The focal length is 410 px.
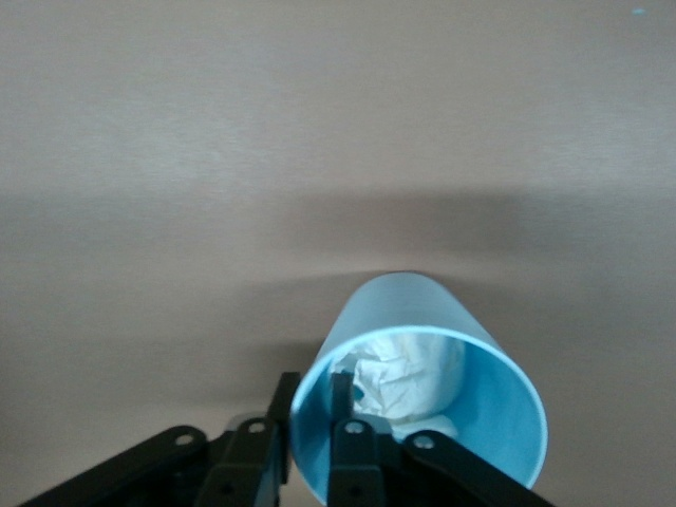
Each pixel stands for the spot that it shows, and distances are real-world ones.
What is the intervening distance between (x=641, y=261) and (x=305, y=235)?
15.7cm

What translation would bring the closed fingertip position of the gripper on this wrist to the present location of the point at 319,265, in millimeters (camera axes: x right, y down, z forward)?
(0, -59, 28)

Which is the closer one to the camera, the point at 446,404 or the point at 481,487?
the point at 481,487

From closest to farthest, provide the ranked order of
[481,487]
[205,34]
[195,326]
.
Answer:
1. [481,487]
2. [205,34]
3. [195,326]

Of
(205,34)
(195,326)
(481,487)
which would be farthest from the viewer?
(195,326)

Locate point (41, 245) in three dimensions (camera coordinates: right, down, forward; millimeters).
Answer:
(-142, -6, 193)

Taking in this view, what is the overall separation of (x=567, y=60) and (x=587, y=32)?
0.01 metres

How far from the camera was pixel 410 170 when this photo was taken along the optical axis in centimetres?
18.4

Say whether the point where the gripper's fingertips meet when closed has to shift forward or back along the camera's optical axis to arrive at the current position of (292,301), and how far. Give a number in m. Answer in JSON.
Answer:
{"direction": "forward", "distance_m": 0.031}

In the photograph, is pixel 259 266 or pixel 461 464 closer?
pixel 461 464

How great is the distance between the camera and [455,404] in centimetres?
17.8

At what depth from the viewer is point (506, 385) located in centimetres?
14.3

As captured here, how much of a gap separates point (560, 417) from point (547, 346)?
0.04 m

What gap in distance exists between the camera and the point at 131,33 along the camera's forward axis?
0.577 ft

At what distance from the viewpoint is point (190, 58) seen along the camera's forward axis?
0.582ft

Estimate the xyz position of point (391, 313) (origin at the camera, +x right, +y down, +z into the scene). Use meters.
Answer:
(0.016, 0.017, 0.128)

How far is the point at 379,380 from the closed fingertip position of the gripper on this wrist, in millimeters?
32

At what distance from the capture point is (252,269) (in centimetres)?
19.3

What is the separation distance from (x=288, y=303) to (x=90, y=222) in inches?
3.96

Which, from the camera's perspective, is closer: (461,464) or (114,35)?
(461,464)

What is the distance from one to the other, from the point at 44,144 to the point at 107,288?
7.1 centimetres

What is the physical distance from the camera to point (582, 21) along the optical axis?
17.2 cm

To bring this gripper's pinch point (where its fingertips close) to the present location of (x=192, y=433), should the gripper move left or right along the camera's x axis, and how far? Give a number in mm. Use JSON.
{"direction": "left", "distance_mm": 32}

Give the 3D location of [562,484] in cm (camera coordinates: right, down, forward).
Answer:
(11.5, 11.7, 21.0)

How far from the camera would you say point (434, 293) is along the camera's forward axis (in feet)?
0.53

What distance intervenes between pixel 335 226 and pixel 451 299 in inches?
2.40

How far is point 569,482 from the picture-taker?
21.0cm
